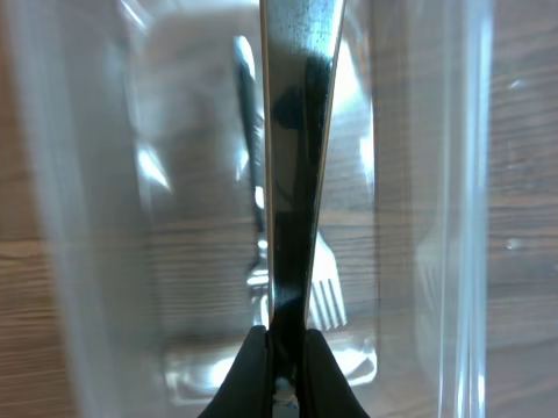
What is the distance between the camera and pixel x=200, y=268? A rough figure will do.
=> It's 0.27 m away.
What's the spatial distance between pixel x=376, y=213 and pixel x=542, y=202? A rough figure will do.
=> The distance is about 0.13 m.
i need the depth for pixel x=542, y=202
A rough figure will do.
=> Approximately 0.28 m.
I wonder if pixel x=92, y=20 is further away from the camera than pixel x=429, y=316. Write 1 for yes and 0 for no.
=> 0
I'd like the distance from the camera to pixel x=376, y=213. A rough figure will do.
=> Maybe 0.27 m.
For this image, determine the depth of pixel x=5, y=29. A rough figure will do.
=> Looks like 0.23 m.
